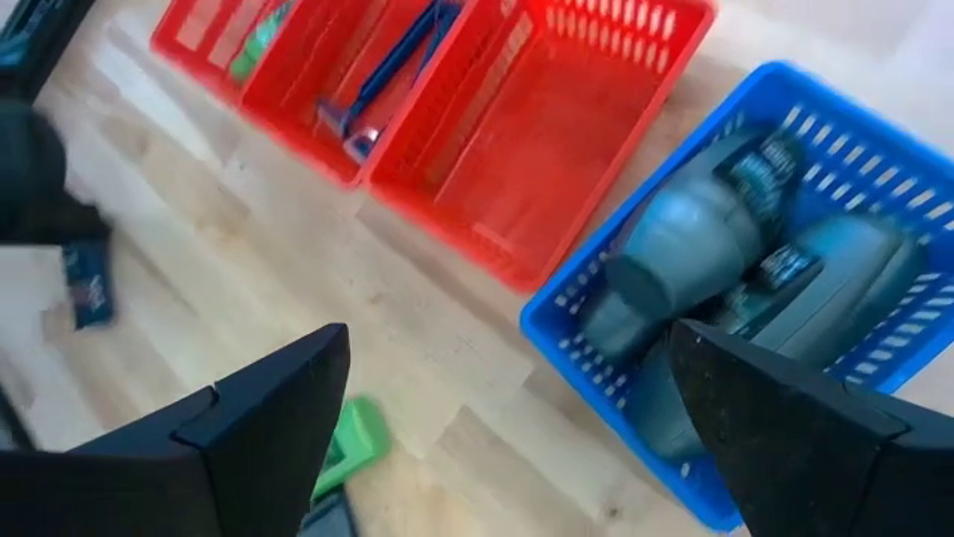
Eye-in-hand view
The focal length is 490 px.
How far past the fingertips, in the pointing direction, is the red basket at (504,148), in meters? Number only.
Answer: 0.203
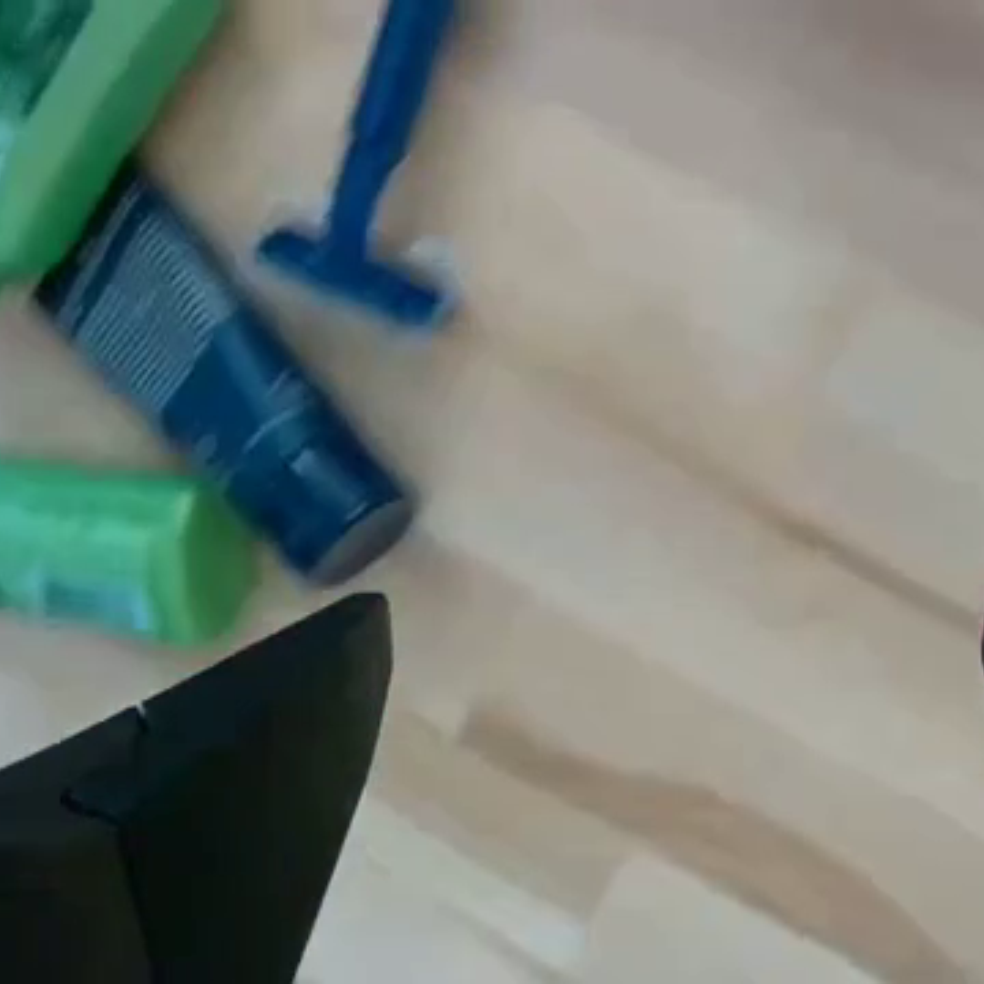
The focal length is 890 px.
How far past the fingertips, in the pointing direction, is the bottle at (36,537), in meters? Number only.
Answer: 0.078
